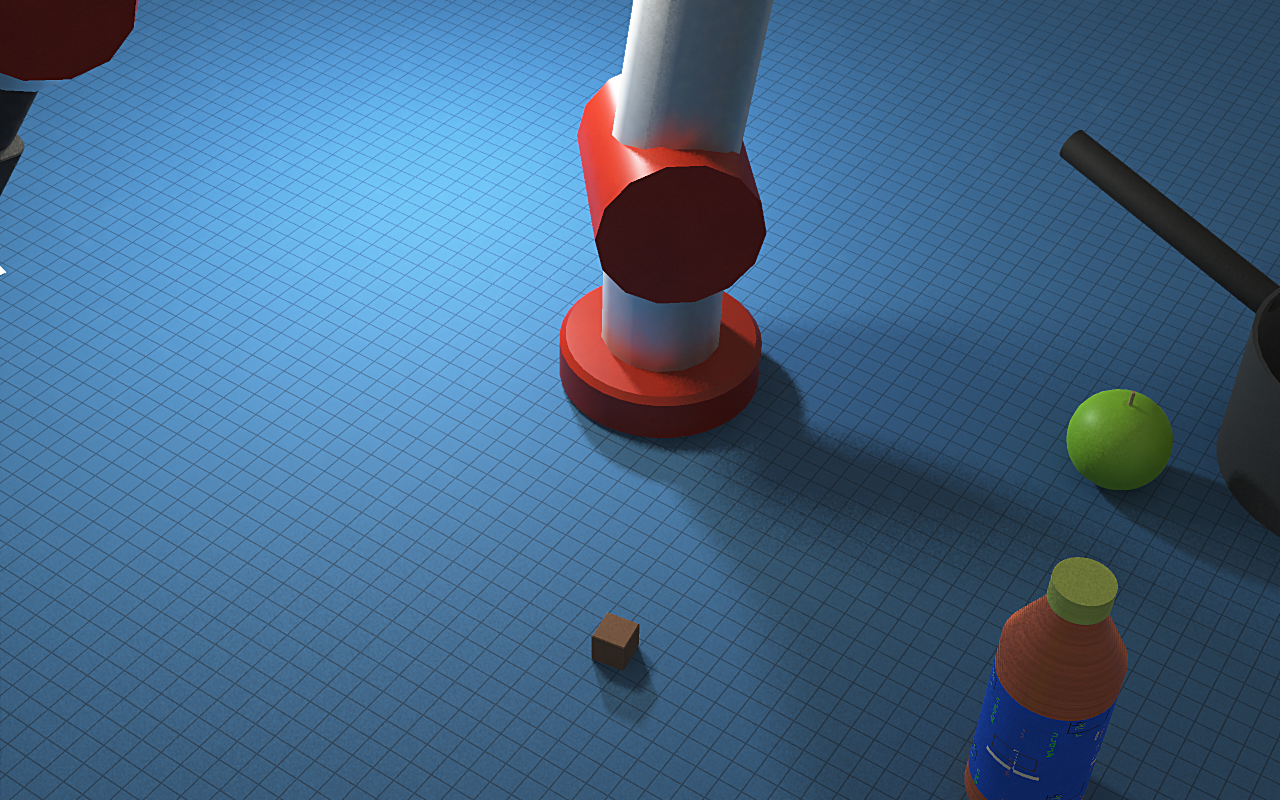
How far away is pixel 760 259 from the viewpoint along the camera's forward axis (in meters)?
1.228

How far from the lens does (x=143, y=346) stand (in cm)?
113.8

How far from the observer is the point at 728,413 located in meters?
1.091

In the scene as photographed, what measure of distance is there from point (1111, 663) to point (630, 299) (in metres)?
0.380

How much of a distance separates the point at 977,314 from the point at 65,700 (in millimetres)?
640

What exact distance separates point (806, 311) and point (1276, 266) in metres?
0.348

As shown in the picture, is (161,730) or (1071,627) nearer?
(1071,627)

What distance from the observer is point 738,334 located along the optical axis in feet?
3.647

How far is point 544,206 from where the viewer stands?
1.268 meters

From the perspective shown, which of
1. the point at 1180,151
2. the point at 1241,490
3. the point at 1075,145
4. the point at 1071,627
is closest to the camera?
the point at 1071,627

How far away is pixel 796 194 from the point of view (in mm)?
1289

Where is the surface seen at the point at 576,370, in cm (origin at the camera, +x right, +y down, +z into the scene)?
(-4.0, -1.8, 108.5)

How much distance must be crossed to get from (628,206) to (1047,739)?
0.368 metres

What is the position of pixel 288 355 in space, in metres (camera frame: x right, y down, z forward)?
(-0.231, -0.029, 1.136)

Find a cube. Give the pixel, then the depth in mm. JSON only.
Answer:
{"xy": [615, 641], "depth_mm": 940}

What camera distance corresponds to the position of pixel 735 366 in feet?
3.571

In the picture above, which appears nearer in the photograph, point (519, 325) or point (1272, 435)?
point (1272, 435)

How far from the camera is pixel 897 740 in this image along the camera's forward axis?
921 mm
